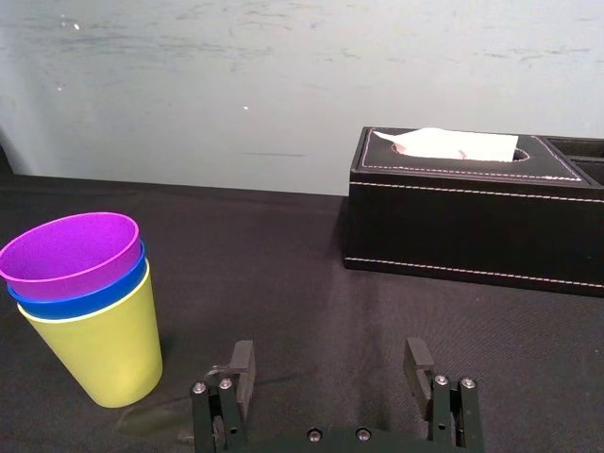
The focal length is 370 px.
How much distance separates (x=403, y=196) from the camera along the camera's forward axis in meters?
0.290

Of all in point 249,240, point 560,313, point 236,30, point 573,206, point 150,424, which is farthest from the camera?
point 236,30

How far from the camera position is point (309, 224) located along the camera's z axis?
408 millimetres

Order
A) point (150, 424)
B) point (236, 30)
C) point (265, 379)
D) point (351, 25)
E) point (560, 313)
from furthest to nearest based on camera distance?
point (236, 30), point (351, 25), point (560, 313), point (265, 379), point (150, 424)

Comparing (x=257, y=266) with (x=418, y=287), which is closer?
(x=418, y=287)

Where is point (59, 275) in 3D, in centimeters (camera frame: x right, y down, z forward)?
(-14.0, 2.4, 20.9)

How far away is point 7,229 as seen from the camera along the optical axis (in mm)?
405

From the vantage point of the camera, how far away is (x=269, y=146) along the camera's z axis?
72.8 cm

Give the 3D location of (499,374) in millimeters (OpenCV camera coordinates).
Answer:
(126, 92, 240)

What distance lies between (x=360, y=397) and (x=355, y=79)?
1.794 ft

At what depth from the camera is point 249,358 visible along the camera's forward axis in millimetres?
164

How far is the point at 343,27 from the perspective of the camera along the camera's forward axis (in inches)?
23.51

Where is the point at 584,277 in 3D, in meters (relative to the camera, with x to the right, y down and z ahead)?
(0.222, 0.036, 0.293)

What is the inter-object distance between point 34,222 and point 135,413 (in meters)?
0.312

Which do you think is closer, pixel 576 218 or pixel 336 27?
pixel 576 218

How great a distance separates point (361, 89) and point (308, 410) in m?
0.556

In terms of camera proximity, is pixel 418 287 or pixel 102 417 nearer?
pixel 102 417

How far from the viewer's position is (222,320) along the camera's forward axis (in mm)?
284

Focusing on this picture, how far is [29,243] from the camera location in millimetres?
193

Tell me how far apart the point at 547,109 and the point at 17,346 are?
0.742m

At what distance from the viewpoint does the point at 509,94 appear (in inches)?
23.52

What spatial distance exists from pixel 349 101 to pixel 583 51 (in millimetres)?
355

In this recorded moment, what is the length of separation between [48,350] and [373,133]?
1.068 ft
